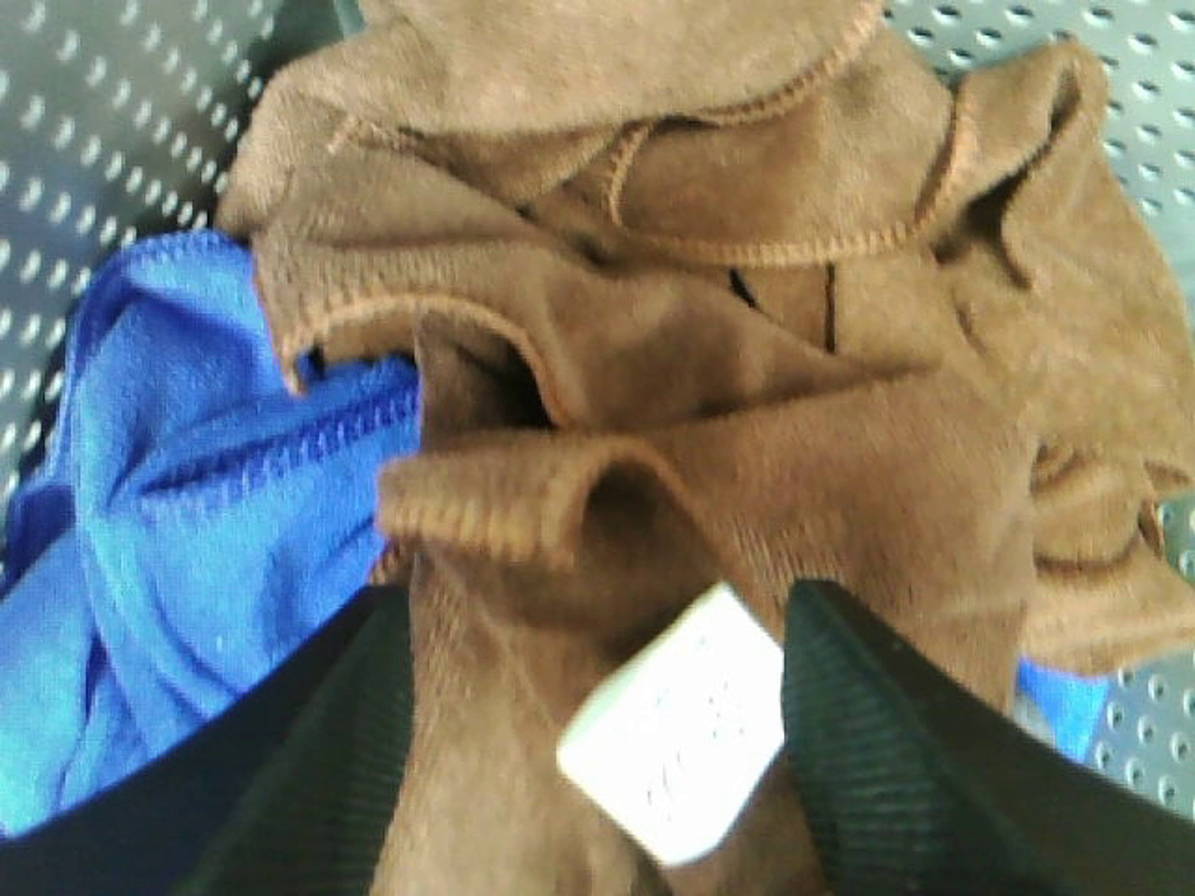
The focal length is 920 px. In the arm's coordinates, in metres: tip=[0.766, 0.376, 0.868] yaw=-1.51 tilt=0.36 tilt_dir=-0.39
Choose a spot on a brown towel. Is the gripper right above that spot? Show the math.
Brown towel: at (760, 308)
Spot straight below the gripper: (559, 591)
Offset right in the picture ≈ 0.052 m
Offset up in the picture ≈ 0.051 m
Picture right, in the arm's axes = (cos(yaw), sin(yaw)) = (cos(-1.51), sin(-1.51)) = (0.061, -0.998)
Picture up, in the arm's axes = (-sin(yaw), cos(yaw)) = (0.998, 0.061)
Move = offset right × picture right + offset up × picture up = 0.052 × (0.061, -0.998) + 0.051 × (0.998, 0.061) = (0.054, -0.049) m
Target = tip + move = (0.766, 0.376) + (0.054, -0.049) = (0.820, 0.327) m
Distance to move = √(0.054² + (-0.049)²) = 0.073 m
Lined up (within 0.02 m)? 0.073 ≥ 0.02, so no
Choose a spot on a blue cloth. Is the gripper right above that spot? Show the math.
Blue cloth: at (193, 521)
Spot straight below the gripper: (559, 591)
Offset right in the picture ≈ -0.060 m
Offset up in the picture ≈ 0.010 m
Picture right, in the arm's axes = (cos(yaw), sin(yaw)) = (cos(-1.51), sin(-1.51)) = (0.061, -0.998)
Picture up, in the arm's axes = (-sin(yaw), cos(yaw)) = (0.998, 0.061)
Move = offset right × picture right + offset up × picture up = -0.060 × (0.061, -0.998) + 0.010 × (0.998, 0.061) = (0.006, 0.060) m
Target = tip + move = (0.766, 0.376) + (0.006, 0.060) = (0.772, 0.436) m
Distance to move = √(0.006² + 0.060²) = 0.060 m
Lined up (within 0.02 m)? 0.060 ≥ 0.02, so no
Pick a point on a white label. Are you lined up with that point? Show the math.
White label: at (674, 742)
Spot straight below the gripper: (559, 591)
Offset right in the picture ≈ 0.017 m
Offset up in the picture ≈ -0.021 m
Picture right, in the arm's axes = (cos(yaw), sin(yaw)) = (cos(-1.51), sin(-1.51)) = (0.061, -0.998)
Picture up, in the arm's axes = (-sin(yaw), cos(yaw)) = (0.998, 0.061)
Move = offset right × picture right + offset up × picture up = 0.017 × (0.061, -0.998) + (-0.021) × (0.998, 0.061) = (-0.020, -0.018) m
Target = tip + move = (0.766, 0.376) + (-0.020, -0.018) = (0.746, 0.358) m
Distance to move = √((-0.020)² + (-0.018)²) = 0.027 m
Lined up (within 0.02 m)? 0.027 ≥ 0.02, so no
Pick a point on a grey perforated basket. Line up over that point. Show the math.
Grey perforated basket: at (126, 94)
Spot straight below the gripper: (559, 591)
Offset right in the picture ≈ -0.069 m
Offset up in the picture ≈ 0.078 m
Picture right, in the arm's axes = (cos(yaw), sin(yaw)) = (cos(-1.51), sin(-1.51)) = (0.061, -0.998)
Picture up, in the arm's axes = (-sin(yaw), cos(yaw)) = (0.998, 0.061)
Move = offset right × picture right + offset up × picture up = -0.069 × (0.061, -0.998) + 0.078 × (0.998, 0.061) = (0.074, 0.074) m
Target = tip + move = (0.766, 0.376) + (0.074, 0.074) = (0.840, 0.450) m
Distance to move = √(0.074² + 0.074²) = 0.105 m
Lined up already (within 0.02 m)? 0.105 ≥ 0.02, so no
